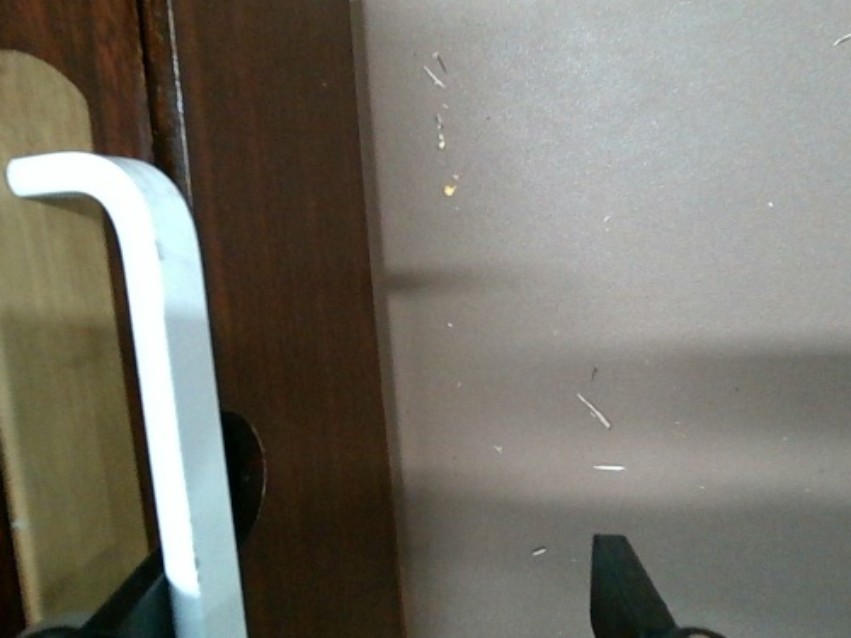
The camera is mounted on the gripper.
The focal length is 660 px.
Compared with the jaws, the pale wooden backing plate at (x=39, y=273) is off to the left.
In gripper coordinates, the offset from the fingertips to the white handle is 0.04 m left, 0.08 m up and 0.04 m back.
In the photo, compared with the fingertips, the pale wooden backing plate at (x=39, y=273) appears higher.
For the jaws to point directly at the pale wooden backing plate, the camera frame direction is up.
